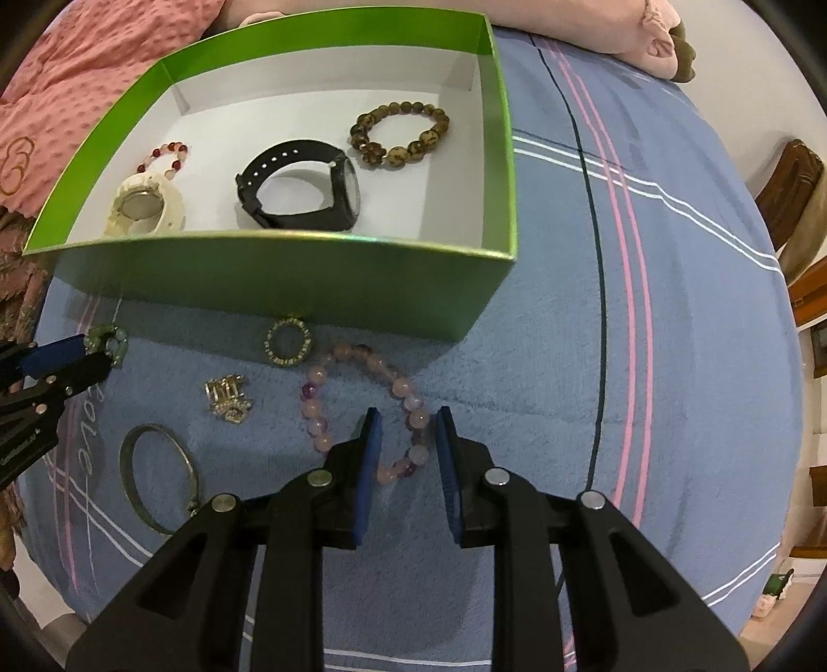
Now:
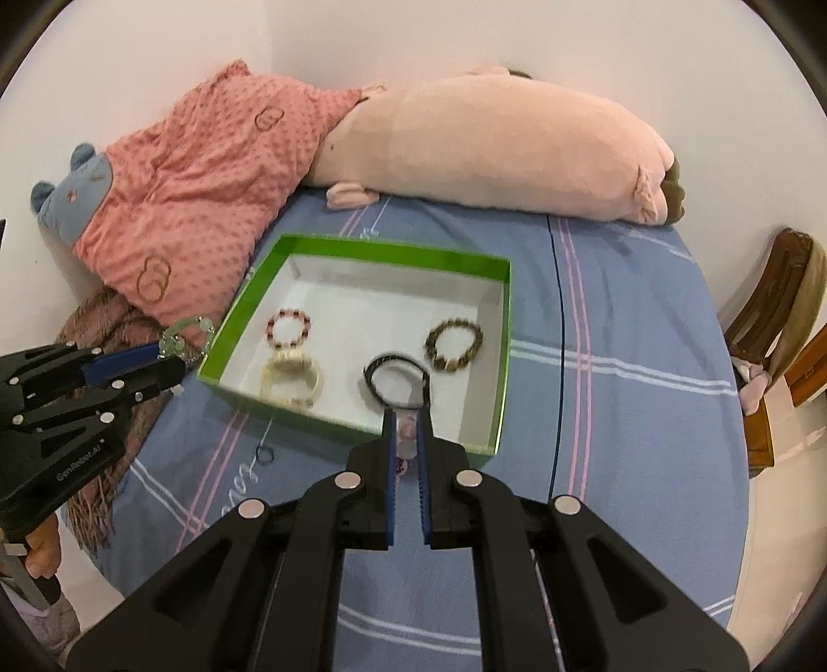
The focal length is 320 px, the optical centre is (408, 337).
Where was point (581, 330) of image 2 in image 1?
[601, 139]
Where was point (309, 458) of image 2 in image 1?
[157, 347]
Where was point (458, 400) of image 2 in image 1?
[412, 205]
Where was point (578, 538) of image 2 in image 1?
on the gripper
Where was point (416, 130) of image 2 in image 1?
out of view
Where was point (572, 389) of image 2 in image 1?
[606, 204]
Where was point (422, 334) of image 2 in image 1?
[346, 125]
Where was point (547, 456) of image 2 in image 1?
[588, 314]
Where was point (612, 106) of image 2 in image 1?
out of view
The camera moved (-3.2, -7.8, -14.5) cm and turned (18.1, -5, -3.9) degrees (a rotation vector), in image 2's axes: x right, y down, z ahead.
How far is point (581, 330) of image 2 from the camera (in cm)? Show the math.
Match in image 1: (601, 139)
Lens distortion: too large to triangulate
Depth ≈ 35.8 cm
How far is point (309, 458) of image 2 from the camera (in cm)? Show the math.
Match in image 1: (157, 347)
Lens distortion: too large to triangulate
Depth ≈ 28.8 cm
